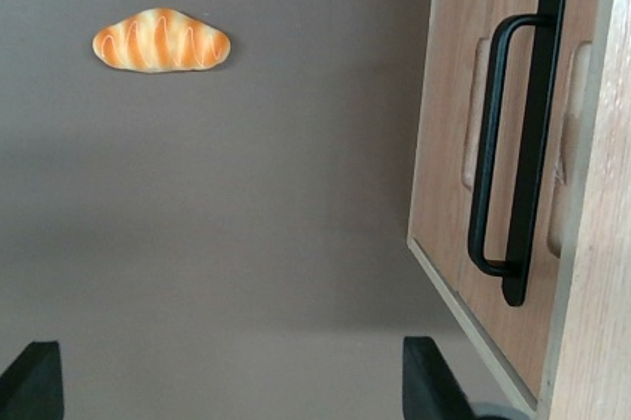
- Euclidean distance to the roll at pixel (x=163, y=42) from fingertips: 44 cm
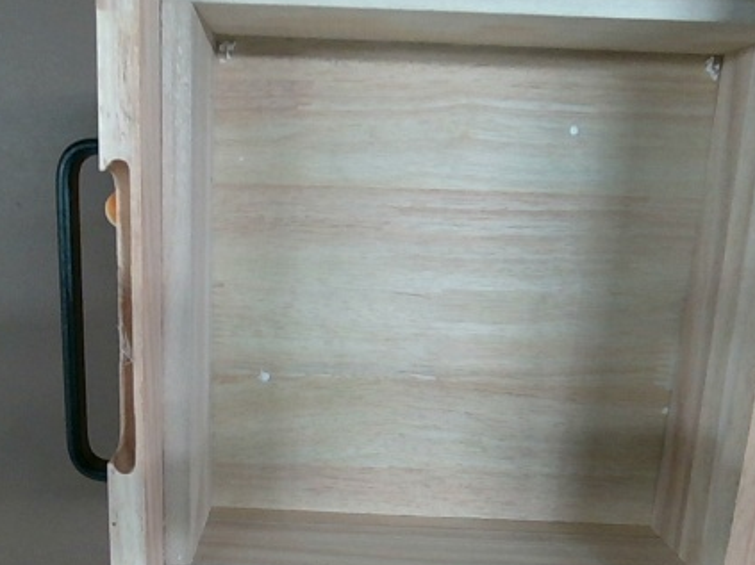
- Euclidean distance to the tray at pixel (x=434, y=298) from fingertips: 24 cm
